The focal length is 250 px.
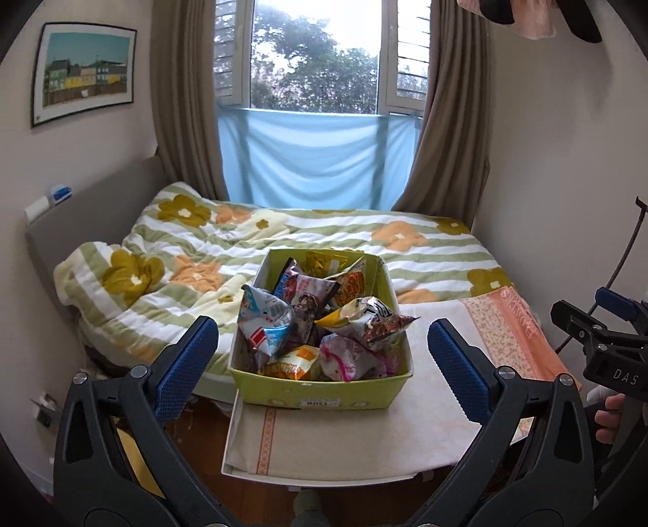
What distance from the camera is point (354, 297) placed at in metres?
0.533

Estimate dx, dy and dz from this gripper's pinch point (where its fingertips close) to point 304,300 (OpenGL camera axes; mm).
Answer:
(-33, -54, -297)

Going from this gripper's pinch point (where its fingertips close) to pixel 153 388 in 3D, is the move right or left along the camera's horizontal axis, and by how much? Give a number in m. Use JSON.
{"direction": "left", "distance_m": 0.059}

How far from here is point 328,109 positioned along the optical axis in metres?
1.527

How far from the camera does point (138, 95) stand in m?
1.055

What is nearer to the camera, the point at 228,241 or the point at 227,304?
the point at 227,304

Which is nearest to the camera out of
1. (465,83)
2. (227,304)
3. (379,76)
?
(227,304)

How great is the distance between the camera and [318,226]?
1.373 meters

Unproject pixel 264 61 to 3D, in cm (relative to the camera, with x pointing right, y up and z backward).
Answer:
(-41.2, 130.1, -133.9)

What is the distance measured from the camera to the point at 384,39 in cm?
125.3

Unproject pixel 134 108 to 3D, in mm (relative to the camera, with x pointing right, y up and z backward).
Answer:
(-1211, 900, -1052)

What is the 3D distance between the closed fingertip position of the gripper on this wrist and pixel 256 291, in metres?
0.264

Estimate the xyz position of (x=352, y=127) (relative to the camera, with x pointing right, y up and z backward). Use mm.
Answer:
(196, 836, -1566)

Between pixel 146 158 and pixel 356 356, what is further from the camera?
pixel 146 158

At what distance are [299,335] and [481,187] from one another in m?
1.634

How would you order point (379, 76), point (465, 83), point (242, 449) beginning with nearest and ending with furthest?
point (242, 449), point (465, 83), point (379, 76)

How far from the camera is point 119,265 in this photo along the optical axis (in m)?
0.754

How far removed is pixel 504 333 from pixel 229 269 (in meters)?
1.057

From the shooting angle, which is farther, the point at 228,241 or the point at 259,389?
the point at 228,241

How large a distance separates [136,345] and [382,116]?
1.862 metres

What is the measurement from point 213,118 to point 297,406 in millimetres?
1656

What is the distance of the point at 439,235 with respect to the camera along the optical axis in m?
1.355

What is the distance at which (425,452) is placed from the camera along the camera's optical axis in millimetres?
300

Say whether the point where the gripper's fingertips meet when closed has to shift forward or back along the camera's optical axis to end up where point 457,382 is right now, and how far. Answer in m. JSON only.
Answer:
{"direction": "back", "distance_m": 0.046}

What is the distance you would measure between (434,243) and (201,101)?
167.5 cm

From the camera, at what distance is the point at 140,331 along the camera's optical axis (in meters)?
0.661

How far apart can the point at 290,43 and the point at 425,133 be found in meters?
1.116
